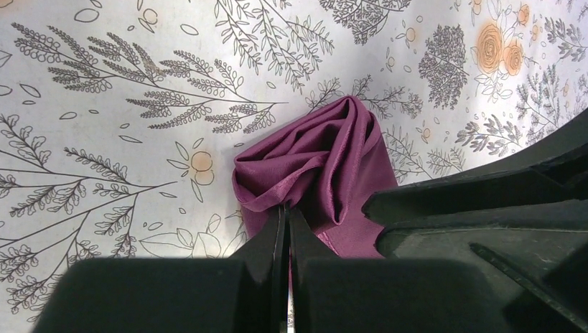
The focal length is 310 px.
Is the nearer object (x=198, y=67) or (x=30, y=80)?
(x=30, y=80)

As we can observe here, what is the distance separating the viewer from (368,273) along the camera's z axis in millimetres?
33

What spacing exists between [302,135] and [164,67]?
7.6cm

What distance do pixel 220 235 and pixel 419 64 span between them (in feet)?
0.583

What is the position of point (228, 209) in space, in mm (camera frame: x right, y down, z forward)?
(-35, 23, 164)

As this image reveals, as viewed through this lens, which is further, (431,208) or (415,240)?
(431,208)

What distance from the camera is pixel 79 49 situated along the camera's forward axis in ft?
0.399

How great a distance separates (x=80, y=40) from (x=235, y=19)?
0.219ft

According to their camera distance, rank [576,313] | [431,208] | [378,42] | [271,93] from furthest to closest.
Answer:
[378,42]
[271,93]
[431,208]
[576,313]

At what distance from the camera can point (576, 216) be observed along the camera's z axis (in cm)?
9.9

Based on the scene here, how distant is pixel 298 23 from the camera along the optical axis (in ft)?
0.551

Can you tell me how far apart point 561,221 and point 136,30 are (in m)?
0.174

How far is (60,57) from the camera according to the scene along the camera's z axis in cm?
11.9

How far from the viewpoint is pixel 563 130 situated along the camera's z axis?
0.142m

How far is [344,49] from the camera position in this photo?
18.6 cm

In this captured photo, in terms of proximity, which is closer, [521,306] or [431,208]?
[521,306]

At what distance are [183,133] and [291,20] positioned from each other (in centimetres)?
8.3

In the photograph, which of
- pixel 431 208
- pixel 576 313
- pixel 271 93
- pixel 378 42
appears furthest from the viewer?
pixel 378 42

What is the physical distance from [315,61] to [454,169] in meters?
0.161

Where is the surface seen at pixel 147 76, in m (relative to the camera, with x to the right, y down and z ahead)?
(-0.064, -0.040, 0.135)

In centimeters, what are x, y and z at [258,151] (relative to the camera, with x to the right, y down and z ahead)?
(-1.9, -0.8, 16.2)

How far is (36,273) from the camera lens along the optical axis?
0.125 m

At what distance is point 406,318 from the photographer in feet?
0.097
